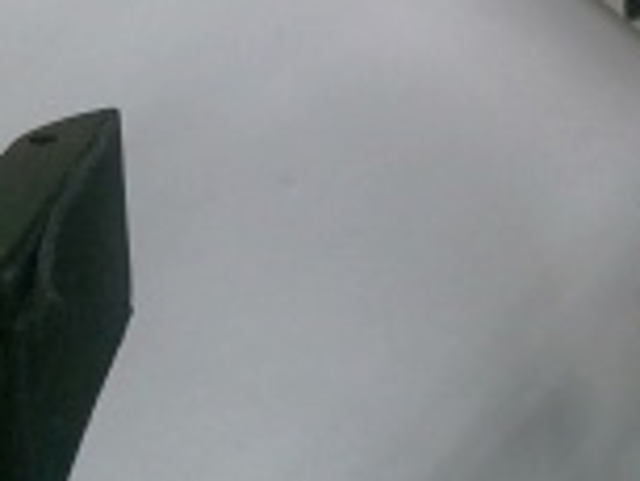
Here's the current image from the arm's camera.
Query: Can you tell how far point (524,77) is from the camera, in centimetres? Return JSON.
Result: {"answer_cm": 33.2}
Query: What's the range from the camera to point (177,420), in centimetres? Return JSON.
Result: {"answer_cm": 23.9}
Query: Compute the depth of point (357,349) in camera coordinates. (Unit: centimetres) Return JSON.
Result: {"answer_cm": 26.3}
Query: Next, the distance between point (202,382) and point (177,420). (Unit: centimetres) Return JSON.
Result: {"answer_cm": 1.2}
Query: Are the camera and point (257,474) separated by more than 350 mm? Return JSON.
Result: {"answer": false}
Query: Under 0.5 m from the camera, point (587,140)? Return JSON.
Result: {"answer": true}
